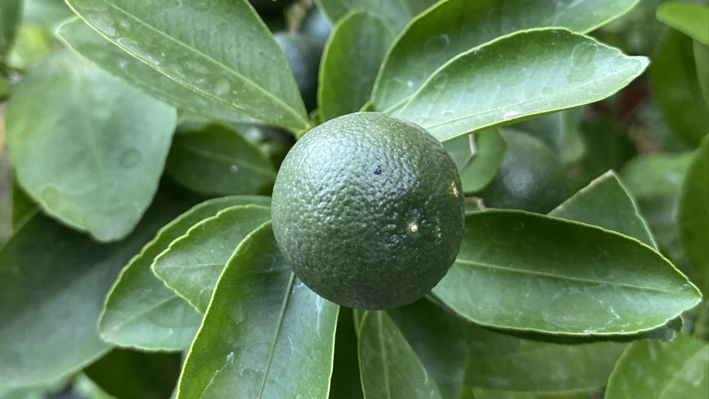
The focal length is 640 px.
the unripe lime at [368, 210] span across = 4 cm.
the green leaf at [560, 278] span across = 3 cm.
the green leaf at [560, 278] to the unripe lime at [368, 210] straight line = 6 cm.
